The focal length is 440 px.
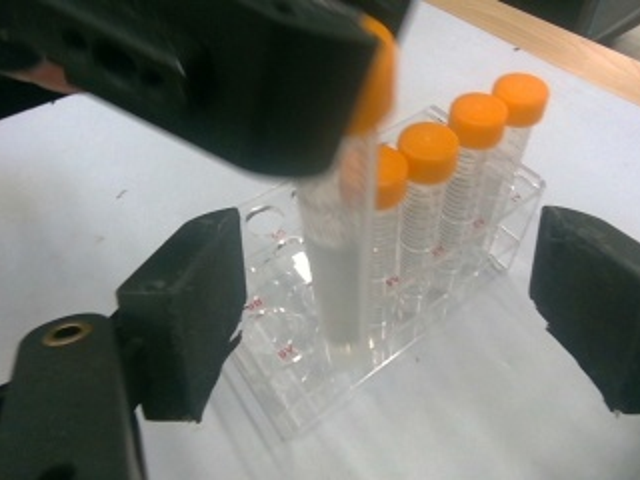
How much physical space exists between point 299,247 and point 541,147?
0.732 ft

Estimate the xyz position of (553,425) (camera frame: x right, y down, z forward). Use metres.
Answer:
(0.109, 0.087, 0.194)

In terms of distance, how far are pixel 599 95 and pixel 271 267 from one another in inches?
12.80

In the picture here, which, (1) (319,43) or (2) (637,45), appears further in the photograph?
(2) (637,45)

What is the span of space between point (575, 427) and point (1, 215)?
37.4cm

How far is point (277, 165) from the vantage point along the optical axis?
2.44 inches

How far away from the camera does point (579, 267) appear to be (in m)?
0.077

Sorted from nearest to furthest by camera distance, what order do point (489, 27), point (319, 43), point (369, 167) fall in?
1. point (319, 43)
2. point (369, 167)
3. point (489, 27)

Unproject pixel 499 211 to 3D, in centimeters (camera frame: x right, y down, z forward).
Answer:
(8.3, -1.3, 19.6)

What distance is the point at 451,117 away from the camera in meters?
0.153

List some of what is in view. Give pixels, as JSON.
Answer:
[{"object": "clear rack", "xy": [289, 355]}]

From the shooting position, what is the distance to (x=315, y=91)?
0.176 feet

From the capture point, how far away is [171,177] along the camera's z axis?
32.6 cm

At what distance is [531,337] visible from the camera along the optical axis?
0.221 metres

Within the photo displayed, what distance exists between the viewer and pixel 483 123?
14.7 cm

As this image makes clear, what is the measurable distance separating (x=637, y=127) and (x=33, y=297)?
0.432 meters

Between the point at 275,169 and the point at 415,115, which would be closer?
the point at 275,169

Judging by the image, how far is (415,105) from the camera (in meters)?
0.354
